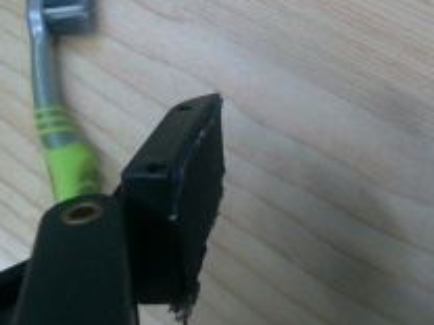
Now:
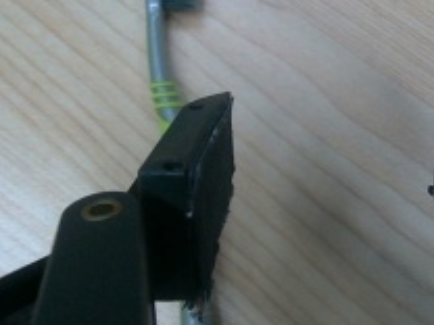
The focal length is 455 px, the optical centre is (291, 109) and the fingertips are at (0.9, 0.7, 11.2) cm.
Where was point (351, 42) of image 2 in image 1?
[258, 46]
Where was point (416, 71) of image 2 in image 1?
[330, 67]
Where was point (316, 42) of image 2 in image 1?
[220, 50]
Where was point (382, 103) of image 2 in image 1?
[296, 103]
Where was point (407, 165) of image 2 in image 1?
[330, 167]
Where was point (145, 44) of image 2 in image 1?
[30, 71]
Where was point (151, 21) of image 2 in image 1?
[35, 46]
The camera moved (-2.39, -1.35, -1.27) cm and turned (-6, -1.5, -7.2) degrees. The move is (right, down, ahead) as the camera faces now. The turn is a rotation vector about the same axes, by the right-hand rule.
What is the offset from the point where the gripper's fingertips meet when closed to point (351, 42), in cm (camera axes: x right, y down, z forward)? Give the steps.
Match in image 1: (258, 46)
Lens distortion: small
With the camera's turn undone = (258, 46) rotated by (6, 1.5, 7.2) degrees = (281, -6)
Parallax in x = 281 - 351 = -70 px
Pixels from centre = 281 - 291 = -10 px
Depth = (focal length * move right - pixels from centre * move ahead) / parallax = (455 * (-2.39) - (-10) * (-1.27)) / (-70) = (-1087.45 - 12.7) / (-70) = -1100.15 / (-70) = 15.7 cm
Right of the camera = (x - centre x) * depth / focal length = (351 - 291) * 15.7 / 455 = 2.1 cm
Down from the camera = (y - centre y) * depth / focal length = (42 - 109) * 15.7 / 455 = -2.3 cm
From the fingertips = (right, down, depth) - fingertips = (2.1, -2.3, 15.7) - (0.9, 0.7, 11.2) = (1.2, -3.0, 4.5) cm
Between the fingers? no
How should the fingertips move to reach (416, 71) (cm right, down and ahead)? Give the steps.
Match in image 1: (330, 67)
Lens distortion: small
With the camera's turn undone = (330, 67) rotated by (6, 1.5, 7.2) degrees = (351, 24)
Parallax in x = 351 - 416 = -65 px
Pixels from centre = 351 - 291 = 60 px
Depth = (focal length * move right - pixels from centre * move ahead) / parallax = (455 * (-2.39) - 60 * (-1.27)) / (-65) = (-1087.45 - (-76.2)) / (-65) = -1011.25 / (-65) = 15.6 cm
Right of the camera = (x - centre x) * depth / focal length = (416 - 291) * 15.6 / 455 = 4.3 cm
Down from the camera = (y - centre y) * depth / focal length = (71 - 109) * 15.6 / 455 = -1.3 cm
From the fingertips = (right, down, depth) - fingertips = (4.3, -1.3, 15.6) - (0.9, 0.7, 11.2) = (3.4, -2.0, 4.4) cm
Between the fingers? no
